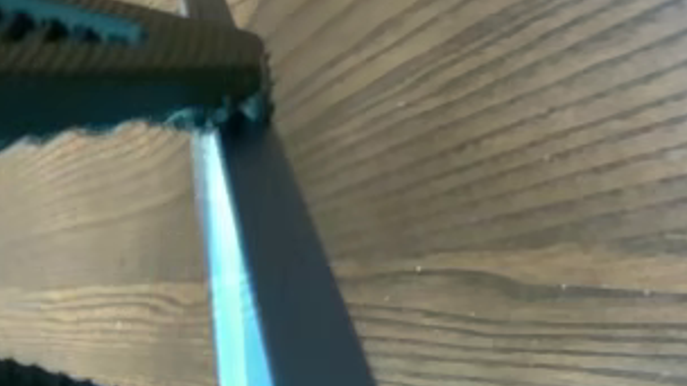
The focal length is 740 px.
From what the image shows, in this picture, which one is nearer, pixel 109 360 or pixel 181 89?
pixel 181 89

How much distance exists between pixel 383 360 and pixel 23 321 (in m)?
0.379

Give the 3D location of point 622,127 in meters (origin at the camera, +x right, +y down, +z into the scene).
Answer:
(0.077, -0.018, 0.212)

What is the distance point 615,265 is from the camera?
0.213 metres

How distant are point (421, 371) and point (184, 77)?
0.644ft

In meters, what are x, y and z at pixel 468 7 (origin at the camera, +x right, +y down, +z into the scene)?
(0.041, -0.061, 0.249)

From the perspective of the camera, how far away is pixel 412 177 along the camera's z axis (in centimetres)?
26.6

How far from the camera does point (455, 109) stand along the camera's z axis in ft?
0.828

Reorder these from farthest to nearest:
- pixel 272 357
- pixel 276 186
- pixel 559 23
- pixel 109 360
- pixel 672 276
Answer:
pixel 109 360, pixel 559 23, pixel 672 276, pixel 276 186, pixel 272 357

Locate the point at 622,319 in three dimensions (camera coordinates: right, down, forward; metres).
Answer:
(0.079, 0.036, 0.212)

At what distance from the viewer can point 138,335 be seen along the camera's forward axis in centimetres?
41.4

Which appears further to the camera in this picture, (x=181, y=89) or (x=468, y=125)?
(x=468, y=125)

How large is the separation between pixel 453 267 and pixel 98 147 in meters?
0.273

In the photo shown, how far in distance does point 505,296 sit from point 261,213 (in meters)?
0.156

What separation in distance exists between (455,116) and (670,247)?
0.081 m

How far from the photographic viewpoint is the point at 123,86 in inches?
3.40

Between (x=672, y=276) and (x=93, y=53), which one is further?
(x=672, y=276)

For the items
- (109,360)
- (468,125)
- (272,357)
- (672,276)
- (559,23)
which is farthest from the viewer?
(109,360)

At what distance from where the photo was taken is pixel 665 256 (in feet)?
0.668

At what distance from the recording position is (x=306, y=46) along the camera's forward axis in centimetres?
30.6

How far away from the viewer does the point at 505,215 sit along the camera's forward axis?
240 millimetres

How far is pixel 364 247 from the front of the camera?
283 mm

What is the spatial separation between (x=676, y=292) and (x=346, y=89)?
5.57 inches
